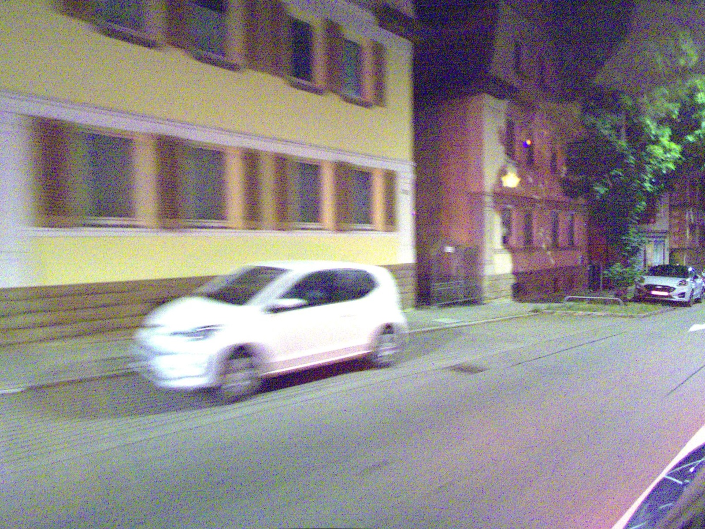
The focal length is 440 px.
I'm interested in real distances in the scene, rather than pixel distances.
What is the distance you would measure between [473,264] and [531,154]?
5.31m

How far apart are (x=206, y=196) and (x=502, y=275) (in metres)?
10.8

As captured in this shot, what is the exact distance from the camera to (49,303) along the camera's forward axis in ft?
20.4

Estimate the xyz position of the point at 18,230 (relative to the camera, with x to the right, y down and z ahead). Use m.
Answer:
(-4.79, -0.47, 5.99)

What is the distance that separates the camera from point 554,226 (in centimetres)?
1851

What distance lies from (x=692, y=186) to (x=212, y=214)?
40165 mm

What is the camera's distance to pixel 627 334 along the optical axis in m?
9.77

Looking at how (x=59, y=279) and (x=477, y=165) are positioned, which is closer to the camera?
(x=59, y=279)

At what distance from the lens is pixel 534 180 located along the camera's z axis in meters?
17.1

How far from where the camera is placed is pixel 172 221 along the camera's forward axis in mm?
7421

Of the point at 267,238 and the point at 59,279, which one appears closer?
the point at 59,279

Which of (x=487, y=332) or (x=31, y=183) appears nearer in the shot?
(x=31, y=183)

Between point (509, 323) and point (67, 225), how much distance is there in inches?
375

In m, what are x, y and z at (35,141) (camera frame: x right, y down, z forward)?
(-4.61, -1.73, 6.08)

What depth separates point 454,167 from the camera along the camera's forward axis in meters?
15.5

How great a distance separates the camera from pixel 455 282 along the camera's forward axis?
13.9 m

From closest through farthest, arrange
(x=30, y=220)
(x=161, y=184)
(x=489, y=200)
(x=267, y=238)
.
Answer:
(x=30, y=220), (x=161, y=184), (x=267, y=238), (x=489, y=200)

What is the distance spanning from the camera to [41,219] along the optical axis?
616cm

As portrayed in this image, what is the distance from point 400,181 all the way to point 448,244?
2952 mm

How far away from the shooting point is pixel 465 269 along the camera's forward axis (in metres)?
15.3

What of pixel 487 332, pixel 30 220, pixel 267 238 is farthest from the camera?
pixel 487 332

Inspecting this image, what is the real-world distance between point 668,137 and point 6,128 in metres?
15.6

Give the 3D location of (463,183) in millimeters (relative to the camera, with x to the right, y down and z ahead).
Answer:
(3790, -2682, 15264)
